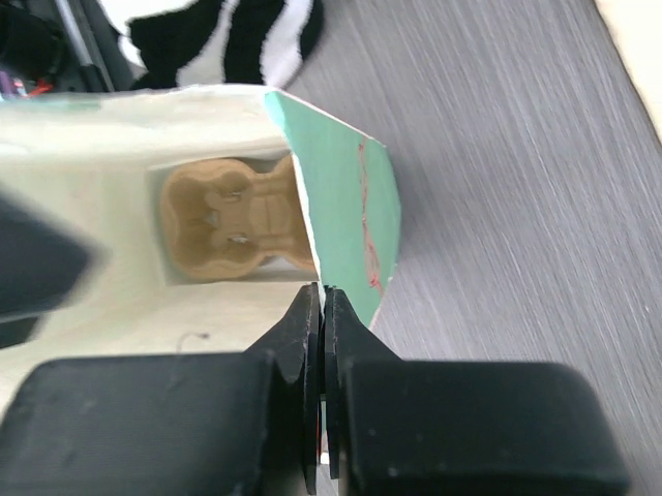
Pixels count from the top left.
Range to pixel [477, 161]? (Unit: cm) 36.2 cm.
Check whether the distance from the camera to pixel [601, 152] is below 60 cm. Yes.
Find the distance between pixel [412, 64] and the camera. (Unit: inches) 14.3 in.
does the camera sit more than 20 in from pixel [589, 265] No.
